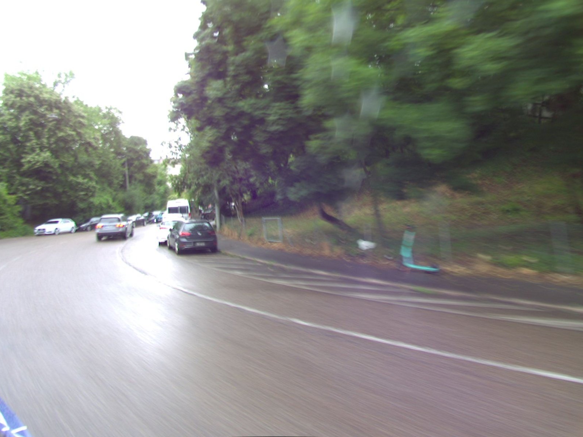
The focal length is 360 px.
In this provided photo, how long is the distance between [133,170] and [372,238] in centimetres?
5362

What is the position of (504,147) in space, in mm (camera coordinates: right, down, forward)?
(5406, -1756, 9465)

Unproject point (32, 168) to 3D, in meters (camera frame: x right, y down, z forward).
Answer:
(-25.00, -4.70, 34.17)

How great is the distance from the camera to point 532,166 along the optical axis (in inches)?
773

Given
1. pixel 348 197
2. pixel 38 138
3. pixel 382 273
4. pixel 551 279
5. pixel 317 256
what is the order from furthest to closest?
pixel 38 138, pixel 317 256, pixel 348 197, pixel 382 273, pixel 551 279

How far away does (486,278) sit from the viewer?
853 cm

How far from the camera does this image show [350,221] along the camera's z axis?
19460 mm

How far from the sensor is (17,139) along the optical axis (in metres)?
38.5

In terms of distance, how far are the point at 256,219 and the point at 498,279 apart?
20049 millimetres

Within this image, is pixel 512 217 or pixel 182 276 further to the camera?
pixel 512 217

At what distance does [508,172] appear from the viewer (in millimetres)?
19709

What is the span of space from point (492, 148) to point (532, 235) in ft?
10.1

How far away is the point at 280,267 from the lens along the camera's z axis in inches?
468

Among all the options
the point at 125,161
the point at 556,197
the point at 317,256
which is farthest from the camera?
the point at 125,161

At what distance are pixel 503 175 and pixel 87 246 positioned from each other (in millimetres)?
24636

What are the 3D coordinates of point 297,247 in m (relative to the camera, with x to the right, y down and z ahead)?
(0.23, 1.11, 14.25)

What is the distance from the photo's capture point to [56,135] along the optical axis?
36.4m

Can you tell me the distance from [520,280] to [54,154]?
42.2 metres

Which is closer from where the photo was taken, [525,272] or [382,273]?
[525,272]

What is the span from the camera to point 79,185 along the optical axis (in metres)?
37.6

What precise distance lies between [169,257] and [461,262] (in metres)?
11.7

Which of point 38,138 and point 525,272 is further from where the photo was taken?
point 38,138

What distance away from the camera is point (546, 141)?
30.2ft
